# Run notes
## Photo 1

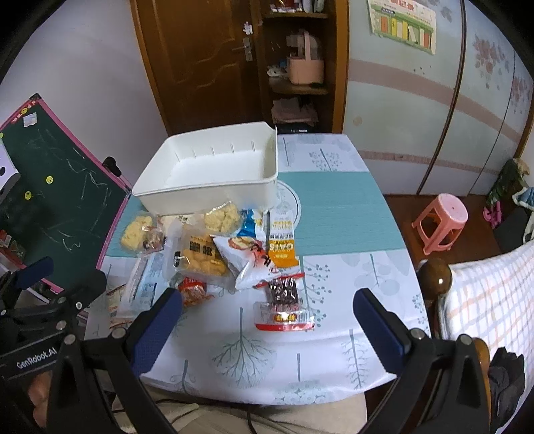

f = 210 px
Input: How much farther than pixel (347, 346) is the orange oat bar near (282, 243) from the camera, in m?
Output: 0.094 meters.
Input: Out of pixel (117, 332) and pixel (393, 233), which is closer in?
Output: Pixel (117, 332) is closer.
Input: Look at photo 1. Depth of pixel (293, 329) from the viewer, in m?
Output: About 0.265 meters.
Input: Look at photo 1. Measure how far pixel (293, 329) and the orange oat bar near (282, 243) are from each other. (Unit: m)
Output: It comes to 0.138 meters.
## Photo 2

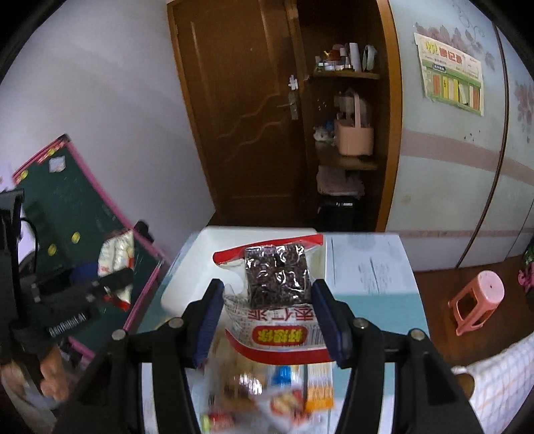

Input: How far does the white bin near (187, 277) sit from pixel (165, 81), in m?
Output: Roughly 1.332 meters in a straight line.
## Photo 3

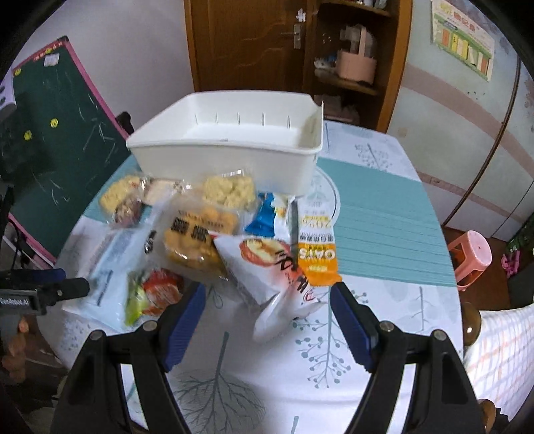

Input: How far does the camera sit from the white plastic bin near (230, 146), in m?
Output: I'd say 0.229 meters.
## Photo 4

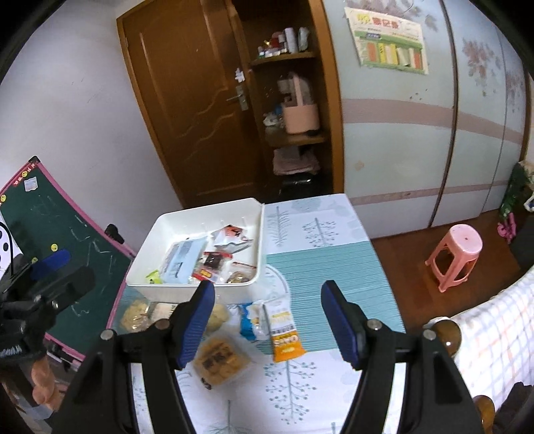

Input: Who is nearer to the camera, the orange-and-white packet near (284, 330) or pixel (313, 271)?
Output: the orange-and-white packet near (284, 330)
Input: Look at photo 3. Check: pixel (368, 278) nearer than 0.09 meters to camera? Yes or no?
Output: No.
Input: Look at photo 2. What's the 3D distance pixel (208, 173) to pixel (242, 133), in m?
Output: I get 0.470 meters.
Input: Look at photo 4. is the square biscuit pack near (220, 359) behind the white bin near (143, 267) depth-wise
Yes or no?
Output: No.
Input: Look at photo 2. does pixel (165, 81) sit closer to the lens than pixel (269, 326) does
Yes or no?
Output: No.
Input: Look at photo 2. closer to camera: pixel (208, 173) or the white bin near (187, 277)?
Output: The white bin near (187, 277) is closer to the camera.
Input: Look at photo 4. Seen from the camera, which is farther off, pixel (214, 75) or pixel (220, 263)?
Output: I think pixel (214, 75).
